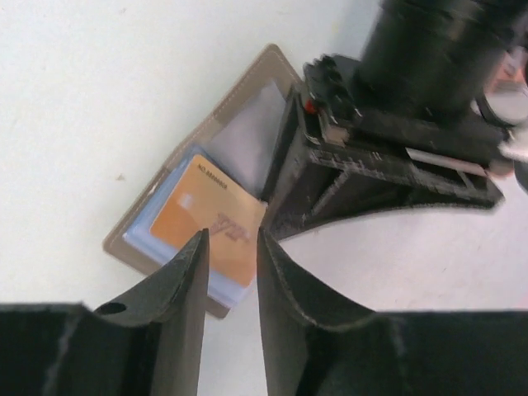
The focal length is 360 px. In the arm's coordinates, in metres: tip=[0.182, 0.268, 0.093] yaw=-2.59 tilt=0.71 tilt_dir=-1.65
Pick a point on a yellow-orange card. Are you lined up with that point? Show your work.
Yellow-orange card: at (209, 204)
Where the gripper would land if lowered straight down: (180, 193)
Offset right in the picture ~ 0.018 m
Offset up in the picture ~ -0.010 m
Picture right, in the arm's axes = (cos(yaw), sin(yaw)) = (cos(-2.59), sin(-2.59)) = (-0.852, -0.524)
Picture up, in the arm's axes = (-sin(yaw), cos(yaw)) = (0.524, -0.852)
Move = offset right * picture right + offset up * picture up = 0.018 * (-0.852, -0.524) + (-0.010) * (0.524, -0.852) = (-0.021, -0.001) m
Goal = tip + move = (0.182, 0.268) + (-0.021, -0.001) = (0.161, 0.267) m
Distance to move = sqrt((-0.021)**2 + (-0.001)**2) = 0.021 m
Lined up (within 0.02 m)? 0.021 >= 0.02, so no
